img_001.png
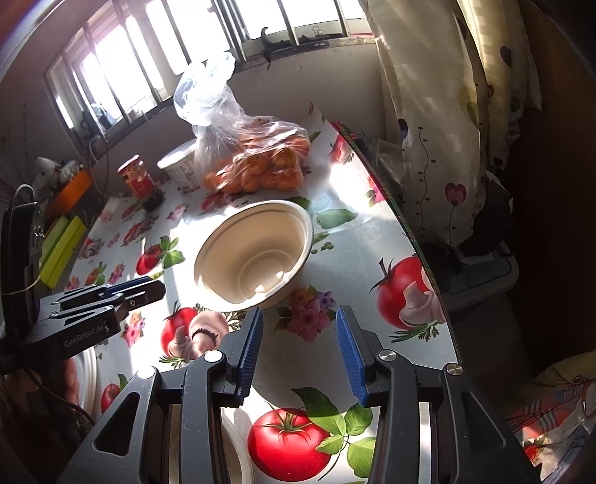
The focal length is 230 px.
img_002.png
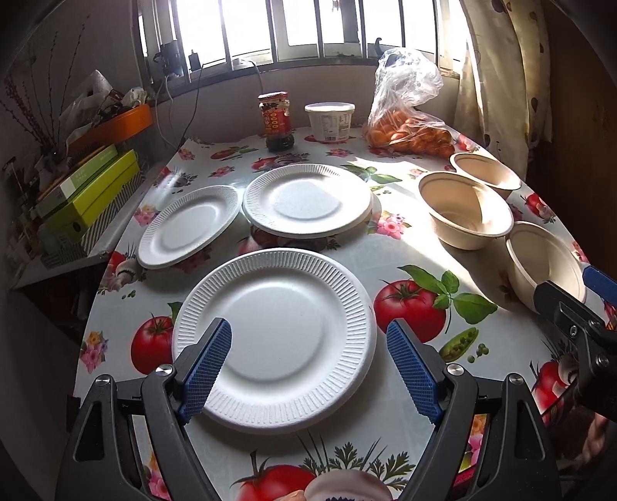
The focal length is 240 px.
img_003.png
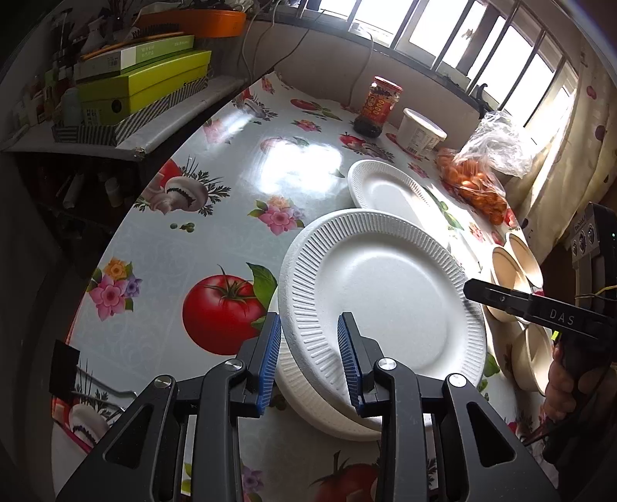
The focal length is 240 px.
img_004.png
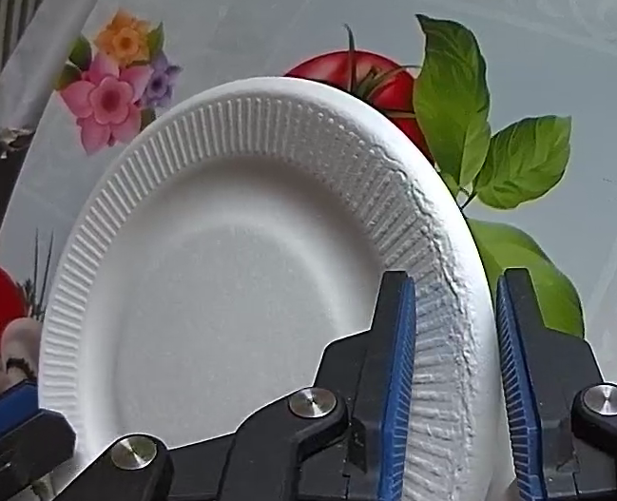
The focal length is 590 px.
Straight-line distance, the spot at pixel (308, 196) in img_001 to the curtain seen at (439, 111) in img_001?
10.5 inches
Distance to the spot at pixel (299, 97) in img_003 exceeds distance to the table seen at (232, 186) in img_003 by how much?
9.8 inches
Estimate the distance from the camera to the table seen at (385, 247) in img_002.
9.9 inches
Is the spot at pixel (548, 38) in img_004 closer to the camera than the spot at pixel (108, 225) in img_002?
yep
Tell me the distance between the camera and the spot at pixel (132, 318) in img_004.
7.8 inches
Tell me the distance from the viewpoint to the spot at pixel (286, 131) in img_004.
6.2 inches
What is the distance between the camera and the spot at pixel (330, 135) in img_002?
19.5 inches
